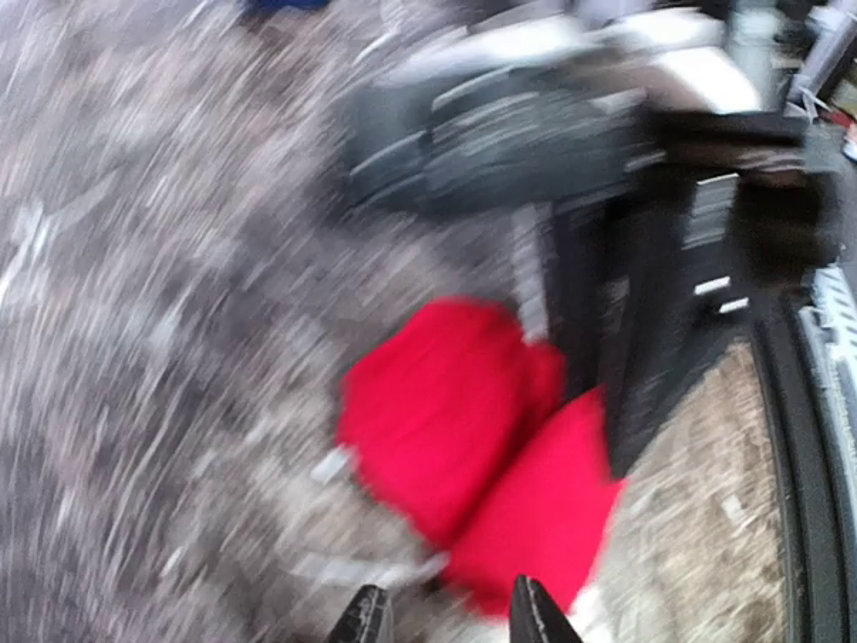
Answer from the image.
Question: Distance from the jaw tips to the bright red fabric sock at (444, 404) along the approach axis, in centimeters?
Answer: 6.6

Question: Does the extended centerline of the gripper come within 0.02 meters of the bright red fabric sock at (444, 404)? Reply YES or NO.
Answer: YES

